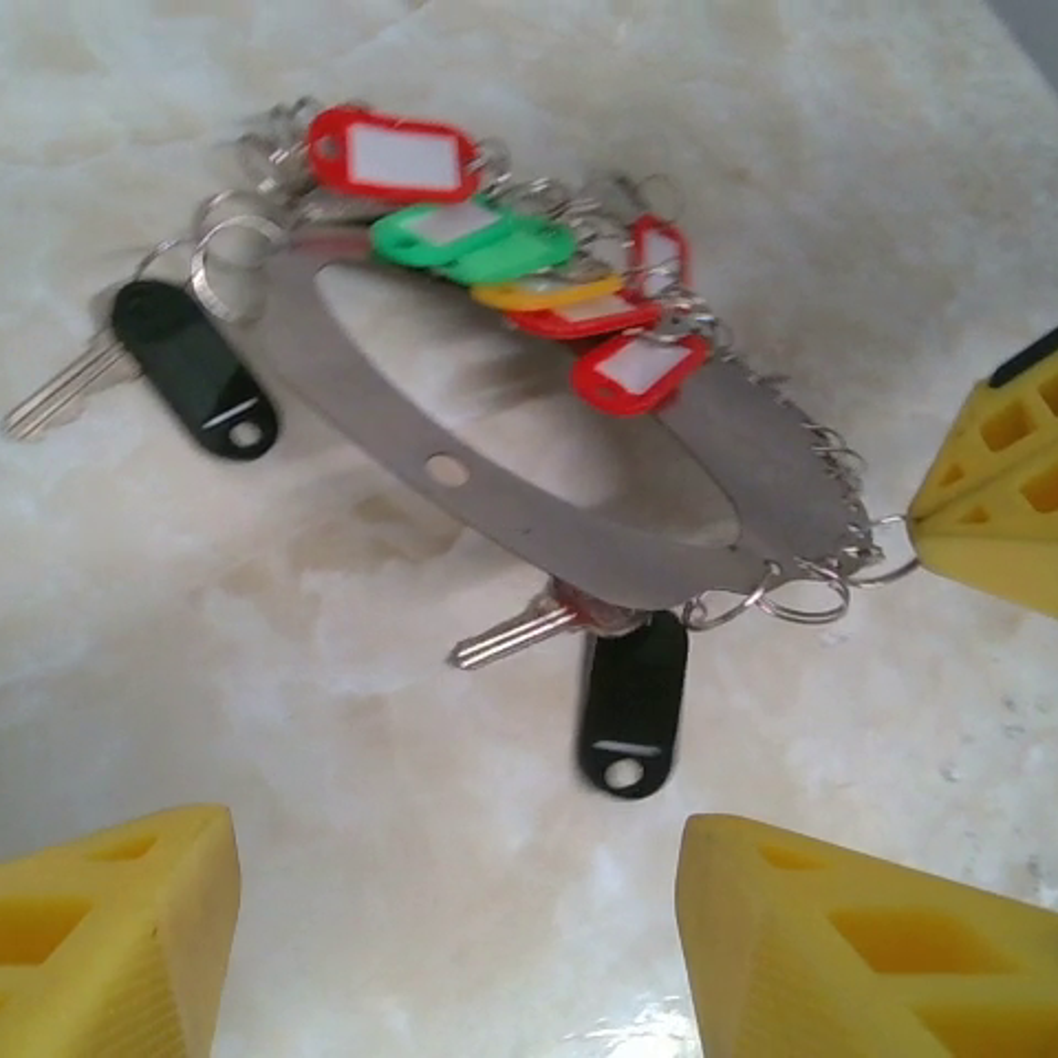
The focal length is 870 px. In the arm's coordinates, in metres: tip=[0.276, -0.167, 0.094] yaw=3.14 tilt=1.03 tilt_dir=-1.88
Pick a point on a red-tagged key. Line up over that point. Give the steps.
Red-tagged key: at (375, 155)
Where the gripper would land: (256, 913)
Gap right in the picture: about 0.003 m
Gap up in the picture: about 0.177 m
Picture right, in the arm's axes = (cos(yaw), sin(yaw)) = (cos(3.14), sin(3.14)) = (-1.000, 0.002)
Picture up, in the arm's axes = (-sin(yaw), cos(yaw)) = (-0.002, -1.000)
Move = gap right * picture right + gap up * picture up = 0.003 * (-1.000, 0.002) + 0.177 * (-0.002, -1.000) = (-0.003, -0.177) m
Goal = tip + move = (0.276, -0.167) + (-0.003, -0.177) = (0.273, -0.344) m
Length of the move = sqrt((-0.003)^2 + (-0.177)^2) = 0.177 m
Lined up before the move (within 0.02 m)? 0.177 >= 0.02, so no
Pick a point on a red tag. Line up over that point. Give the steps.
Red tag: at (611, 314)
Where the gripper would land: (256, 913)
Gap right in the picture: about 0.064 m
Gap up in the picture: about 0.139 m
Picture right, in the arm's axes = (cos(yaw), sin(yaw)) = (cos(3.14), sin(3.14)) = (-1.000, 0.002)
Picture up, in the arm's axes = (-sin(yaw), cos(yaw)) = (-0.002, -1.000)
Move = gap right * picture right + gap up * picture up = 0.064 * (-1.000, 0.002) + 0.139 * (-0.002, -1.000) = (-0.064, -0.139) m
Goal = tip + move = (0.276, -0.167) + (-0.064, -0.139) = (0.212, -0.306) m
Length of the move = sqrt((-0.064)^2 + (-0.139)^2) = 0.153 m
Lined up before the move (within 0.02 m)? 0.153 >= 0.02, so no
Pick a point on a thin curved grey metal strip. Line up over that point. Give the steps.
Thin curved grey metal strip: at (627, 567)
Where the gripper would land: (256, 913)
Gap right in the picture: about 0.056 m
Gap up in the picture: about 0.064 m
Picture right, in the arm's axes = (cos(yaw), sin(yaw)) = (cos(3.14), sin(3.14)) = (-1.000, 0.002)
Picture up, in the arm's axes = (-sin(yaw), cos(yaw)) = (-0.002, -1.000)
Move = gap right * picture right + gap up * picture up = 0.056 * (-1.000, 0.002) + 0.064 * (-0.002, -1.000) = (-0.056, -0.064) m
Goal = tip + move = (0.276, -0.167) + (-0.056, -0.064) = (0.220, -0.231) m
Length of the move = sqrt((-0.056)^2 + (-0.064)^2) = 0.085 m
Lined up before the move (within 0.02 m)? 0.085 >= 0.02, so no
